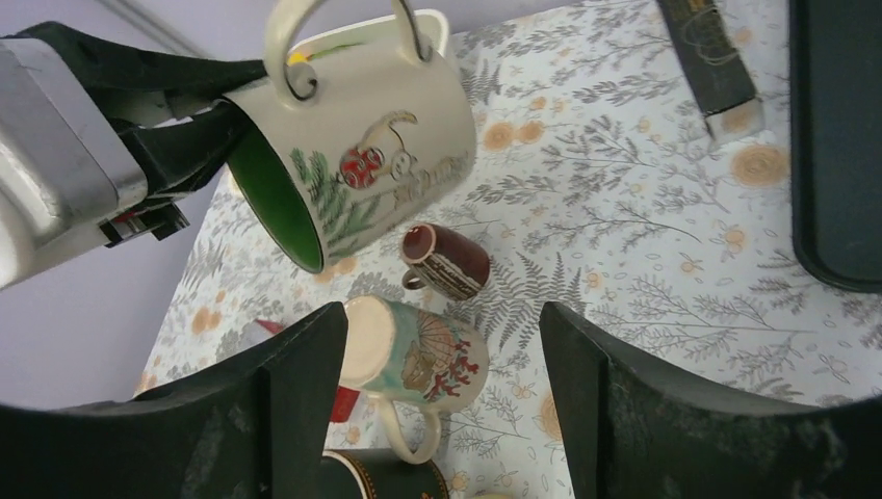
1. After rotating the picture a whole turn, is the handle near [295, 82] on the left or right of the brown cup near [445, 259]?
Left
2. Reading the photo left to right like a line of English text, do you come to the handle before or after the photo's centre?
Before
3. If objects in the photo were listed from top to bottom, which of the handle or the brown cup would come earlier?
The handle
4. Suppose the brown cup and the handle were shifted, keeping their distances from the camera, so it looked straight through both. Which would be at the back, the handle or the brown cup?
The brown cup
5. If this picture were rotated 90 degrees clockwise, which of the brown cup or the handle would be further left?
The brown cup
